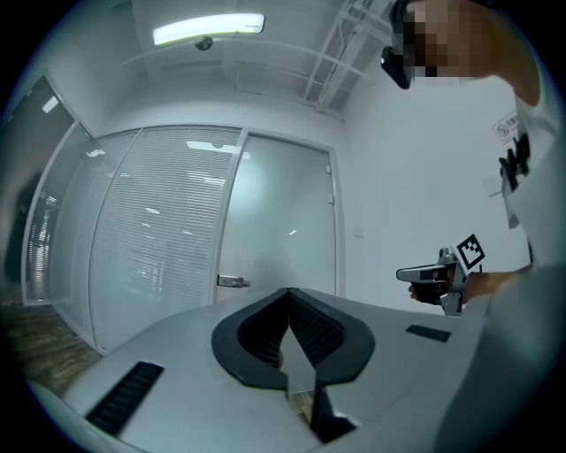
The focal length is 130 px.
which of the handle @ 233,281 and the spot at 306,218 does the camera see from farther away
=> As for the handle @ 233,281 and the spot at 306,218, the farther away is the spot at 306,218.
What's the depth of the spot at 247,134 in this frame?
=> Looking through the camera, the spot at 247,134 is about 1.046 m away.
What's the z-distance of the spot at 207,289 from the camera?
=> The spot at 207,289 has a depth from the camera of 0.722 m.
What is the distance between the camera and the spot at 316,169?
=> The camera is separated from the spot at 316,169 by 1.157 m.
